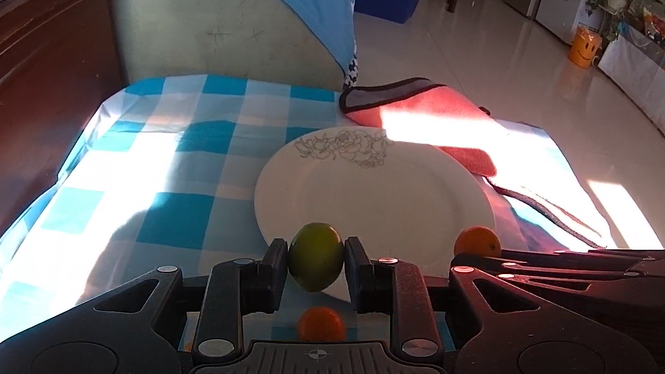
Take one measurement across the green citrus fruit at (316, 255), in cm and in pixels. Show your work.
Actual size ≈ 2.9 cm
Opposite edges: (316, 222), (316, 292)
Size in pixels = 292 − 222 = 70 px
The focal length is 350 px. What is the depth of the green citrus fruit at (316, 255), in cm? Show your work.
Distance = focal length × actual size / size in pixels = 350 × 2.9 / 70 = 14.5 cm
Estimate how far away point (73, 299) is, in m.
0.195
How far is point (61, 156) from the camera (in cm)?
29.8
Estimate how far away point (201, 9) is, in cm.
37.9
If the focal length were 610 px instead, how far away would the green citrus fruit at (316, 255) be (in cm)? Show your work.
Distance = focal length × actual size / size in pixels = 610 × 2.9 / 70 = 25.3 cm
